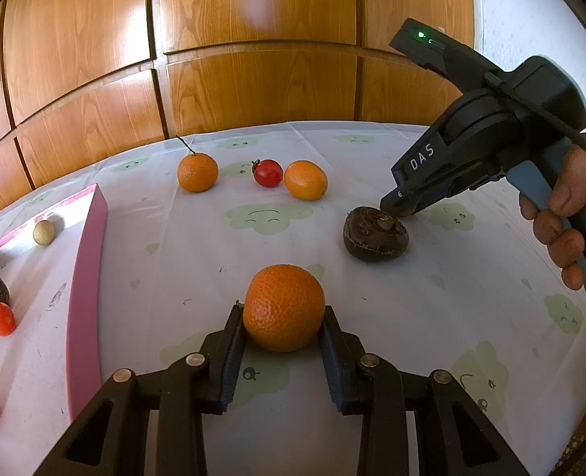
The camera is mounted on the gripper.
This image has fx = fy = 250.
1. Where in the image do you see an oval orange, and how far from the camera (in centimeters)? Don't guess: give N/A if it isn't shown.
(x=306, y=179), 20.0 cm
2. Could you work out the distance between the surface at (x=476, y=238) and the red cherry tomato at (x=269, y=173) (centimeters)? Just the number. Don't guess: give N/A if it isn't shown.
20.2
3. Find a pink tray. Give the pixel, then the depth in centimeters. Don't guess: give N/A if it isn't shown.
(x=85, y=273), 11.0 cm
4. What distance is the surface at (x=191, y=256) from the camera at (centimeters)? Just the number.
15.7
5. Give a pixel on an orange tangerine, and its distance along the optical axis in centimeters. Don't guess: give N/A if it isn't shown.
(x=283, y=307), 9.2 cm
